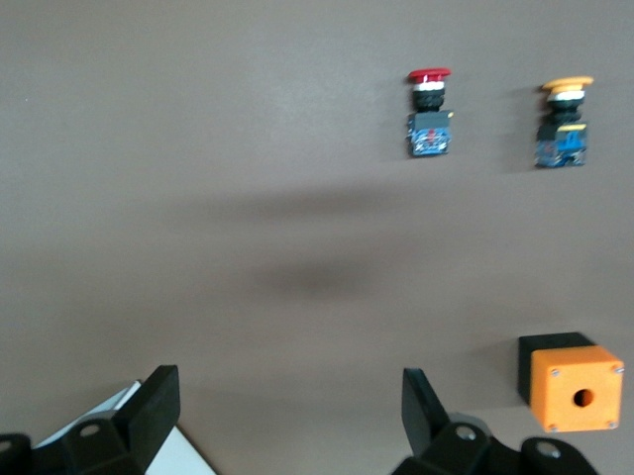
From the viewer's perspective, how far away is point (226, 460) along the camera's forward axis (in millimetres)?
492

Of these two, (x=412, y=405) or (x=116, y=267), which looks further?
(x=116, y=267)

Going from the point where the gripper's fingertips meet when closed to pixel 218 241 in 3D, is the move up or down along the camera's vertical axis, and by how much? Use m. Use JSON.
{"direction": "up", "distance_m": 0.057}

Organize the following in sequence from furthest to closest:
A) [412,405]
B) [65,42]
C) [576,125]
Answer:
[65,42] > [576,125] > [412,405]

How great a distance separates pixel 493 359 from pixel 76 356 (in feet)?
1.637

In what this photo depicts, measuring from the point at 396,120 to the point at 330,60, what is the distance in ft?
0.286

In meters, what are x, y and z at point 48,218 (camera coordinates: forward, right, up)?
(0.419, -0.300, 0.023)

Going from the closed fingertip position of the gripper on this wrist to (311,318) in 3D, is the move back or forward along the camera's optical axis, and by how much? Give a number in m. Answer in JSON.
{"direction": "forward", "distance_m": 0.276}

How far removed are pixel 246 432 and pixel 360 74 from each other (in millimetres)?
440

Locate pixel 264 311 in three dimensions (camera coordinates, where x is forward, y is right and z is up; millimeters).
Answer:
(439, -64, -83)

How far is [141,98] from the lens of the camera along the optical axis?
38.6 cm

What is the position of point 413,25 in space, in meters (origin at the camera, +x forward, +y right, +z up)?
(0.363, 0.090, 0.204)

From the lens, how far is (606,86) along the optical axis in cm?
37.2

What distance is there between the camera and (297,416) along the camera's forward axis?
1.549ft

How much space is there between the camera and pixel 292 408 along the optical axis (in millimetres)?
469

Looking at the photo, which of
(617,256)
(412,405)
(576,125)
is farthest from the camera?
(617,256)

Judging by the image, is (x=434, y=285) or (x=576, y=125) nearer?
(x=576, y=125)

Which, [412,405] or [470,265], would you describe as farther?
[470,265]

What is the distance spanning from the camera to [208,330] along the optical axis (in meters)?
0.447

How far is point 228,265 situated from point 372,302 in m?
0.167

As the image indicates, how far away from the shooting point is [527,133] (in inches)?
15.13

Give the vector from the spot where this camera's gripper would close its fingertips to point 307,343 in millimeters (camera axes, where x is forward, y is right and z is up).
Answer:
(284, -3, -63)

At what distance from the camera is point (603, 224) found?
404 millimetres

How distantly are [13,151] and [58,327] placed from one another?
0.204 meters

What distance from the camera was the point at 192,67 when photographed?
37.7 cm

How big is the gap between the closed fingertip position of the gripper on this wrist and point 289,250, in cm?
26.2

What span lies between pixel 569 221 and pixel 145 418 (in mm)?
435
